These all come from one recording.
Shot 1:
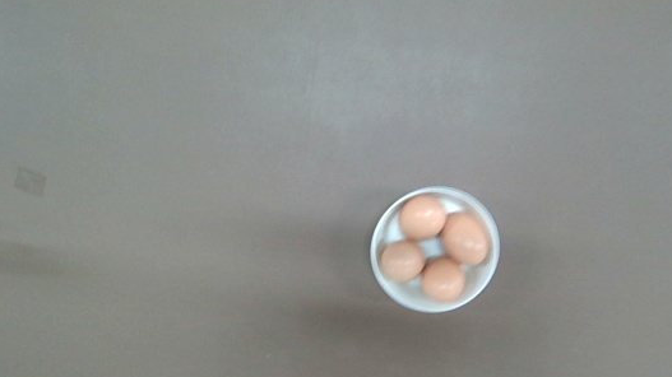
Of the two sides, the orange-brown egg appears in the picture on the right.
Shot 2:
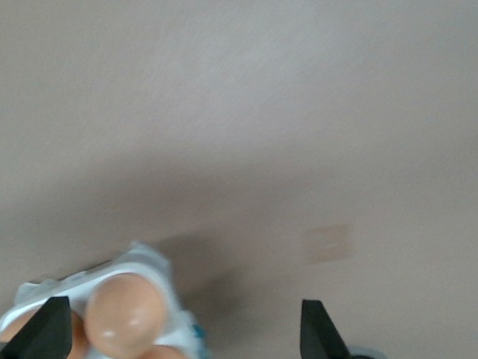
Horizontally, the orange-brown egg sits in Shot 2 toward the left.
